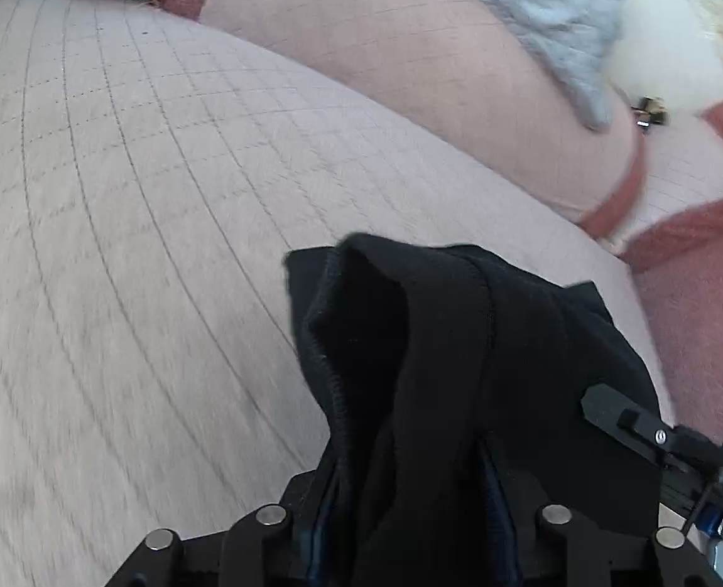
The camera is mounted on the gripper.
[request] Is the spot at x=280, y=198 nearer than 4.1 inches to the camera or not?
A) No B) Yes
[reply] A
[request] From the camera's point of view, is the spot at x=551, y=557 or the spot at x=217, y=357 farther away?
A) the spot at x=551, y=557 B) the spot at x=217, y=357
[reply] B
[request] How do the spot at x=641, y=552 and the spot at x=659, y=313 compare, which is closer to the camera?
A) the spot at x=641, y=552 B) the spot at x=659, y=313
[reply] A
